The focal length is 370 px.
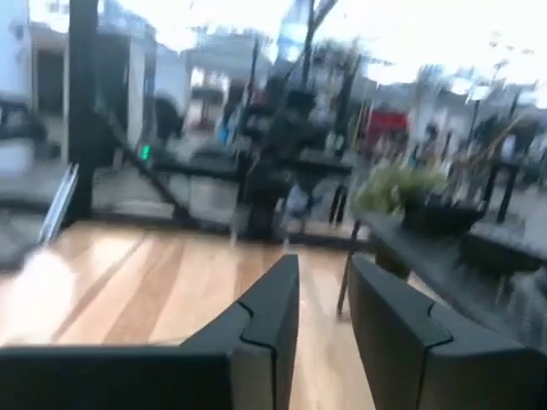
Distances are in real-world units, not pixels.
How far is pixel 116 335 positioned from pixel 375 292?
413mm

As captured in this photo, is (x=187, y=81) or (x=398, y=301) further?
(x=187, y=81)

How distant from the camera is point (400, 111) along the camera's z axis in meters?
3.538

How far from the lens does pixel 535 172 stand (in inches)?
145.13

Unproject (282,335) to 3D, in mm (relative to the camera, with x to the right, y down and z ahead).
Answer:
(2, 23, 65)

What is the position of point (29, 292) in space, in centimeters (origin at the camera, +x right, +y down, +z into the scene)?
(-30.9, 11.0, 47.9)

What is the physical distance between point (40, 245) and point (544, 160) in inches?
174.26

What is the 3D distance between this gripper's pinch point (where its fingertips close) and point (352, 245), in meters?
0.705

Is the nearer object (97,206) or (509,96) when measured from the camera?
(97,206)

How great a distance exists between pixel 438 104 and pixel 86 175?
3.530 meters

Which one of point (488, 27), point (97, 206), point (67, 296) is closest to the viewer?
point (67, 296)

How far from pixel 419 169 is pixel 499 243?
0.326 m

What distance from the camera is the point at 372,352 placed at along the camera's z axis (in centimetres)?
8.3

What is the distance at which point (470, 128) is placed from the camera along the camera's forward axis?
139.97 inches

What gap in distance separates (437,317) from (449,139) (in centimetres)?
396.4

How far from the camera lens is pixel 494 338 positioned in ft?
0.195

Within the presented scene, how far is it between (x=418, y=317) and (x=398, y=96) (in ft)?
12.427

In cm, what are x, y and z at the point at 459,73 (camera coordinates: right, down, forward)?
(177.4, -125.2, 343.6)

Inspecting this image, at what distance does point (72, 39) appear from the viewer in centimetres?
65.2

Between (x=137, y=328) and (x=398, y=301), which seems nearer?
(x=398, y=301)

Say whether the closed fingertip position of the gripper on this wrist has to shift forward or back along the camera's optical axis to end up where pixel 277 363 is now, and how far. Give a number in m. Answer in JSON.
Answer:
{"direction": "back", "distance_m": 0.048}

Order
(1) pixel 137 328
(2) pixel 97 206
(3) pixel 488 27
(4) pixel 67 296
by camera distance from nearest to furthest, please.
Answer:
(1) pixel 137 328 < (4) pixel 67 296 < (2) pixel 97 206 < (3) pixel 488 27

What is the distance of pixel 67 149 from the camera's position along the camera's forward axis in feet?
2.283

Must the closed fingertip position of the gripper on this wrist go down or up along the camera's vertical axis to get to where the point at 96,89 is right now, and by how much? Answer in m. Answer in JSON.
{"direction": "up", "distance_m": 0.229}

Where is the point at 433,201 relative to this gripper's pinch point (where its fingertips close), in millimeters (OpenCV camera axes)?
(178, -24, 330)

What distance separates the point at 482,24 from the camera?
3.298 metres

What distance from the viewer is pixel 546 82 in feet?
11.280
